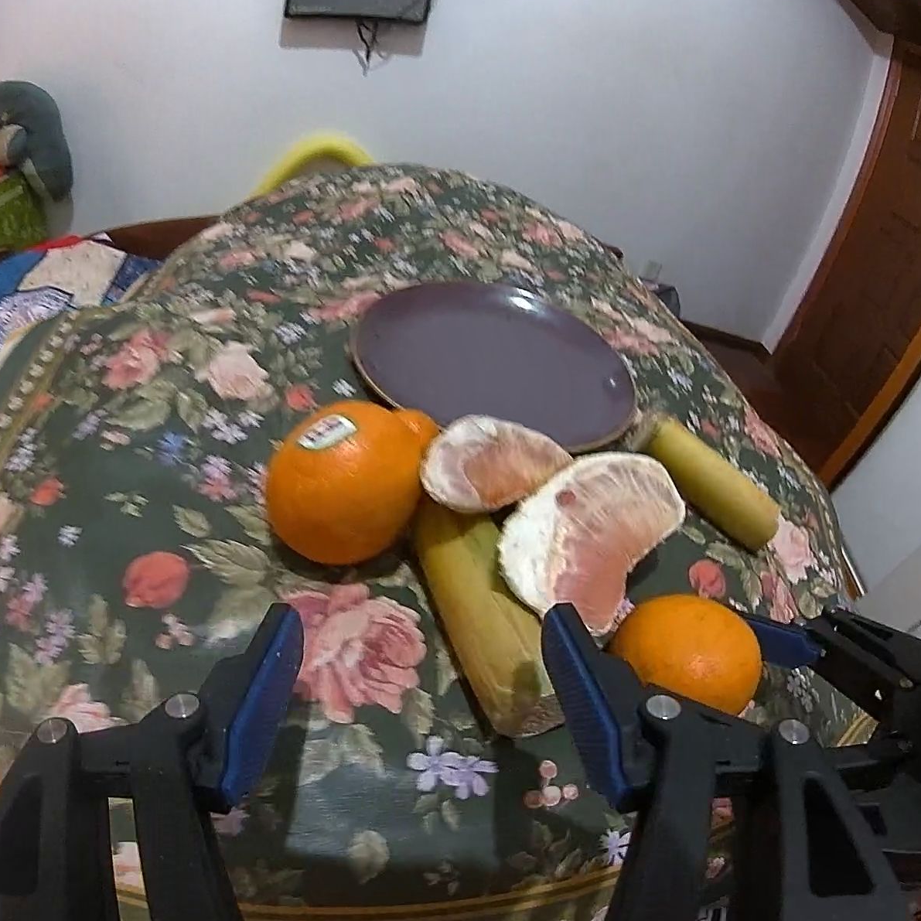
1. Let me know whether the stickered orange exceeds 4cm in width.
Yes
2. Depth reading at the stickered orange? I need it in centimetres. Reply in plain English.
About 16.3cm from the camera.
